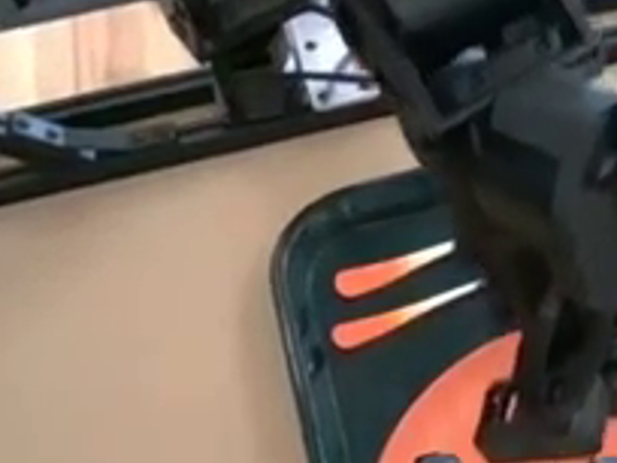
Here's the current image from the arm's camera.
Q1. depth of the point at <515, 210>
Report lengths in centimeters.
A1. Around 35.1 cm.

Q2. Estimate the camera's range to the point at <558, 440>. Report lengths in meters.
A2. Around 0.388 m.

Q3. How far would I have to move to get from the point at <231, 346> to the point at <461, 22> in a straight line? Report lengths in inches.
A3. Around 14.2 in.

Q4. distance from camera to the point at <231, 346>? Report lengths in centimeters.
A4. Around 67.1 cm.

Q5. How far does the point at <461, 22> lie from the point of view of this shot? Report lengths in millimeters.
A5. Around 361 mm.

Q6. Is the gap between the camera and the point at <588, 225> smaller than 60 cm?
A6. Yep.

